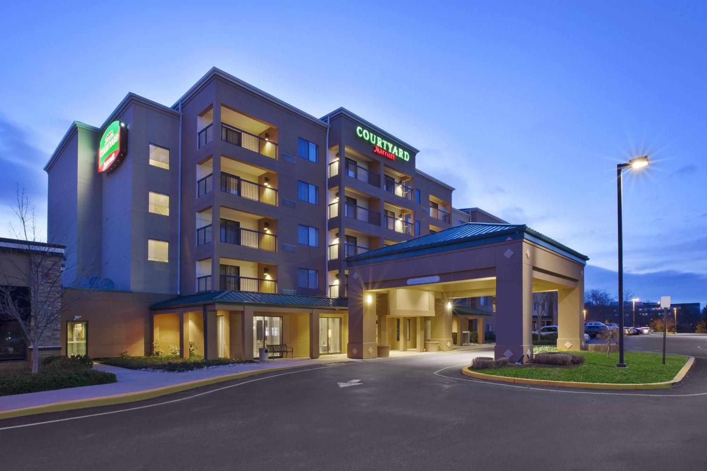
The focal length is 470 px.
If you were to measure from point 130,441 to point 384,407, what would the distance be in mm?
5426

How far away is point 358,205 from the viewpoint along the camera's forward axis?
35625 millimetres

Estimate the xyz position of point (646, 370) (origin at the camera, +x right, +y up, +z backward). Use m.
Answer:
(9.86, -4.56, -15.73)

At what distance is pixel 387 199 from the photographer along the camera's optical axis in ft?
125

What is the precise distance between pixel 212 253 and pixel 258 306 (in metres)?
4.48

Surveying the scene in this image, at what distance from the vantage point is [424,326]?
34625 millimetres

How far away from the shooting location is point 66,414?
36.6ft

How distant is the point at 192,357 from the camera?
24750 mm

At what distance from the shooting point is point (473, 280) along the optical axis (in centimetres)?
2411

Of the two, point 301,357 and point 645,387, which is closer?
point 645,387

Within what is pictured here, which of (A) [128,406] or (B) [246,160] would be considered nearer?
(A) [128,406]

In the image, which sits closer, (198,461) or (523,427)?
(198,461)

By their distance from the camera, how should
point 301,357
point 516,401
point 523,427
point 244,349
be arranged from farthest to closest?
point 301,357 → point 244,349 → point 516,401 → point 523,427

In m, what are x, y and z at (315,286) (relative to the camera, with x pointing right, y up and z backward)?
(-2.68, -3.57, -32.97)

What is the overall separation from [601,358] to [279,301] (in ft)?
53.5

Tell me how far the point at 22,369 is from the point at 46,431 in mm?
10299

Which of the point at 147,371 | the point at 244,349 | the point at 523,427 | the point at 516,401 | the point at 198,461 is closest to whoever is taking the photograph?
the point at 198,461

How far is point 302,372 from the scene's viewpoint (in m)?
19.2

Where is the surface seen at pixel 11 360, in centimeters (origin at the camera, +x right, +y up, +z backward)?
(-1493, -544, -2039)

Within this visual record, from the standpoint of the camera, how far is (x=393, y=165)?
39.3 metres

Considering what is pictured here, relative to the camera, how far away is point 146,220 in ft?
95.5

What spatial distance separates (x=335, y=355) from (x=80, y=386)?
1651 cm

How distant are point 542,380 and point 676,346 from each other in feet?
84.9
